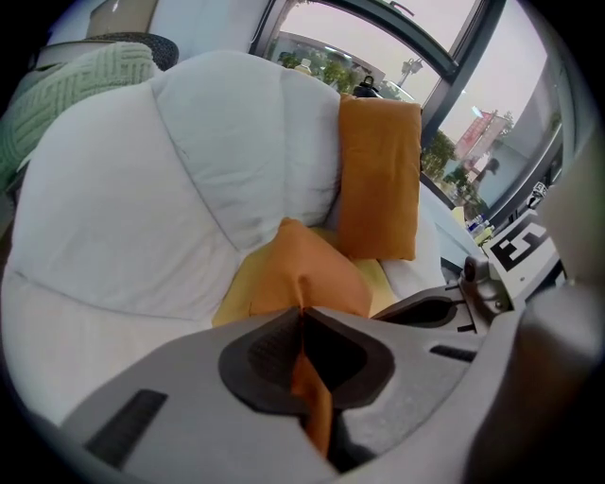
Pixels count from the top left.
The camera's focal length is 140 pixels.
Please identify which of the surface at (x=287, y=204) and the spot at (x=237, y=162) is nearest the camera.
The spot at (x=237, y=162)
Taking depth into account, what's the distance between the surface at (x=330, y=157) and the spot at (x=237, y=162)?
About 0.195 metres
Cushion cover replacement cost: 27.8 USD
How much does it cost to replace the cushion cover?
Replacing the cushion cover costs 27.8 USD.
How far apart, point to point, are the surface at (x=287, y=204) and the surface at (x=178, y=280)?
About 0.240 metres
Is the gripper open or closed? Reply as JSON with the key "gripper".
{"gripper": "closed"}
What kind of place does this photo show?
It shows an indoor seating area with a padded white seat beside large windows.
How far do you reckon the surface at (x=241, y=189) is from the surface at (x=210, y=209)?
About 0.059 metres
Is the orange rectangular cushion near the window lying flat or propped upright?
Propped upright
